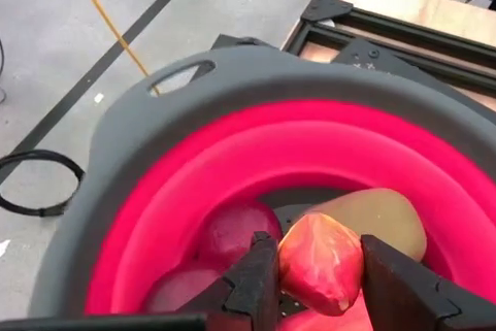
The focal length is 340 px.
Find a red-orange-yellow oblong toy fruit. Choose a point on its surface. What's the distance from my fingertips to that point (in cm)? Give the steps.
Where the fingertips would meet: pixel (320, 247), depth: about 11.0 cm
Red-orange-yellow oblong toy fruit: pixel (320, 254), depth: about 9.8 cm
Forward = object depth - fingertip depth = 9.8 - 11.0 = -1.2 cm
Right of the fingertips: about -0.1 cm
Down from the fingertips: about 0.0 cm
Distance = sqrt(forward^2 + right^2 + down^2) = sqrt((-1.2)^2 + (-0.1)^2 + 0.0^2) = 1.2 cm
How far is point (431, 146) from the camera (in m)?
0.163
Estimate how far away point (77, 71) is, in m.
1.524
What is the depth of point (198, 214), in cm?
16.6
